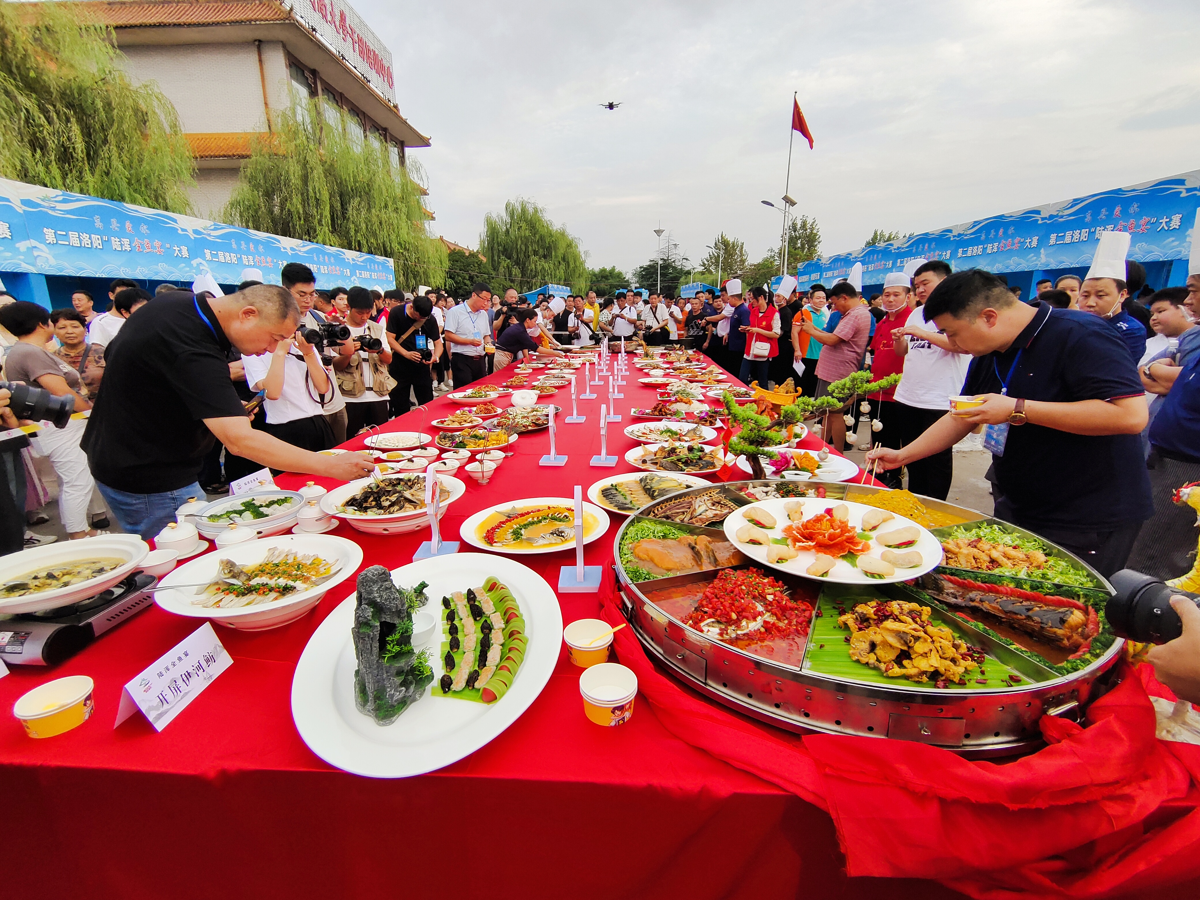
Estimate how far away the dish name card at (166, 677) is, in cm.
131.4
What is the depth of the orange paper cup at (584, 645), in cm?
143.9
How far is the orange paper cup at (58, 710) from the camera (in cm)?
121.9
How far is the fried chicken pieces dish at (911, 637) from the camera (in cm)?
128.5
